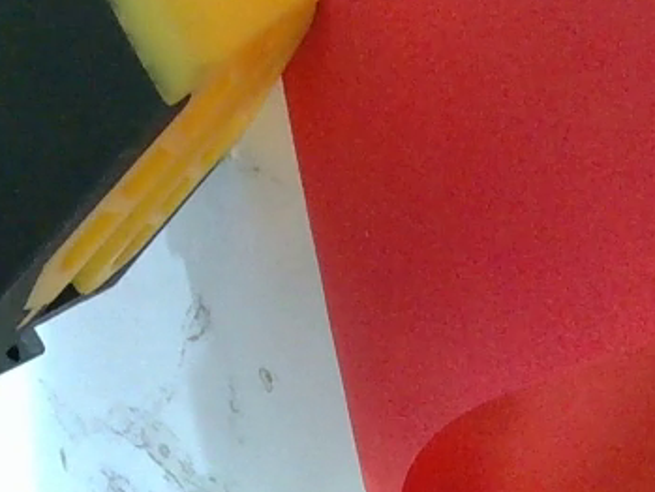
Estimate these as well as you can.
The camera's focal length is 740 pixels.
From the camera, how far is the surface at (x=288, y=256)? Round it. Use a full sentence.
Along the camera's viewing axis, the surface at (x=288, y=256) is 5 in out.
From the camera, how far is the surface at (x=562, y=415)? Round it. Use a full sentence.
Along the camera's viewing axis, the surface at (x=562, y=415) is 3 in out.
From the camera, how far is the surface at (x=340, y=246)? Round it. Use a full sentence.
Along the camera's viewing axis, the surface at (x=340, y=246) is 5 in out.
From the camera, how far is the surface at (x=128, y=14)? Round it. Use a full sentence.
Along the camera's viewing axis, the surface at (x=128, y=14) is 3 in out.
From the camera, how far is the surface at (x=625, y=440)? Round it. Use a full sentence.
Along the camera's viewing axis, the surface at (x=625, y=440) is 3 in out.
